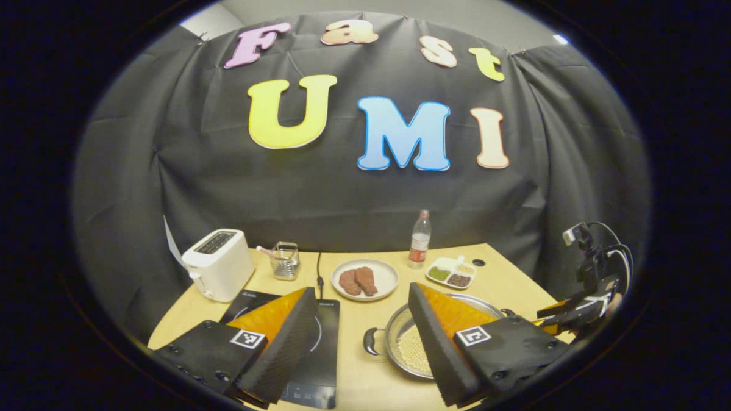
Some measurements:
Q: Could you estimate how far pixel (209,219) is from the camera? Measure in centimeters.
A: Close to 64.9 cm.
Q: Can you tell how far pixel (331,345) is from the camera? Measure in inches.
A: 11.7 in or so.
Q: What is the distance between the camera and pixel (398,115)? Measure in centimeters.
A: About 62.4 cm from the camera.
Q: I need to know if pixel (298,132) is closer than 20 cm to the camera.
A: no
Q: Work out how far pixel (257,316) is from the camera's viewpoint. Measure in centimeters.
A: Roughly 8.6 cm.
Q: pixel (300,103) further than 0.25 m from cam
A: yes
